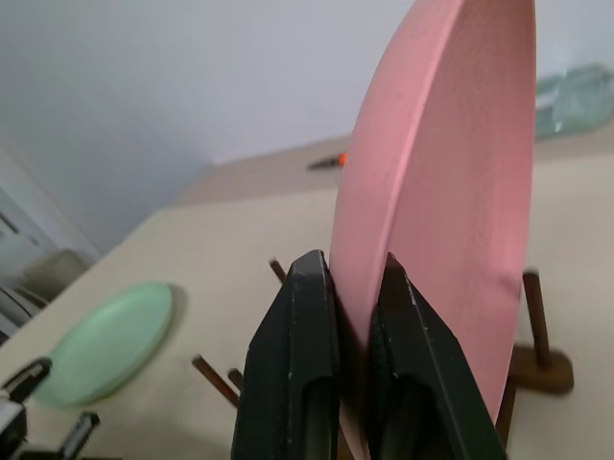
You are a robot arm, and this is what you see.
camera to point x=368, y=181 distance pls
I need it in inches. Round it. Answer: 3 in
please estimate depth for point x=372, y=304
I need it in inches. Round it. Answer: 3 in
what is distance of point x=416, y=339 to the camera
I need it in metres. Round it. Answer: 0.06 m
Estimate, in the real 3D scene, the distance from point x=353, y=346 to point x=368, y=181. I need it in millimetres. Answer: 30 mm
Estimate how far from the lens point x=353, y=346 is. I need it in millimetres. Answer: 69 mm
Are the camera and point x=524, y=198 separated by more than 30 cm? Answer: nope
